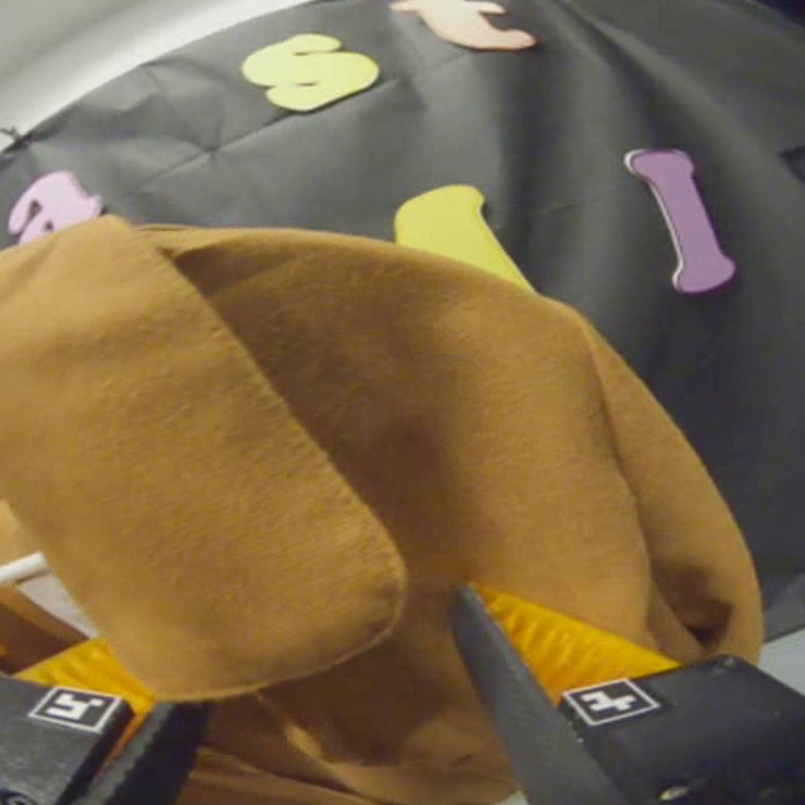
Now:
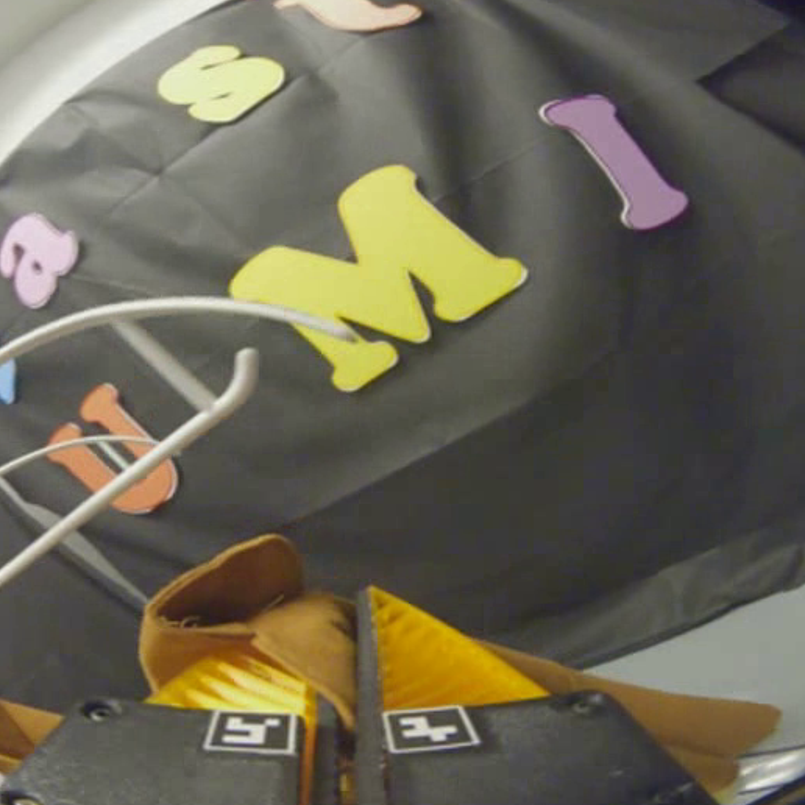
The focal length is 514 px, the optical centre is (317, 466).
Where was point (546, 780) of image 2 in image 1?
on the gripper
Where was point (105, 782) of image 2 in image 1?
on the gripper
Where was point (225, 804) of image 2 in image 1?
on the gripper
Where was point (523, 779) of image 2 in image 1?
on the gripper
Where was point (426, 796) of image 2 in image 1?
on the gripper
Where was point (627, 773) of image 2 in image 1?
on the gripper
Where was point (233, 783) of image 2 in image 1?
on the gripper
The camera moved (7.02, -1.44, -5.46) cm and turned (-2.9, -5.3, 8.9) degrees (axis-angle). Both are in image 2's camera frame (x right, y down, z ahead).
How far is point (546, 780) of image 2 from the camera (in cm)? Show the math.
Same point in image 1: it moves with the camera, so can't triangulate
Estimated depth ≈ 5.7 cm
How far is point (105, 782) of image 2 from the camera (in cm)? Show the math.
Same point in image 1: it moves with the camera, so can't triangulate
Estimated depth ≈ 5.8 cm
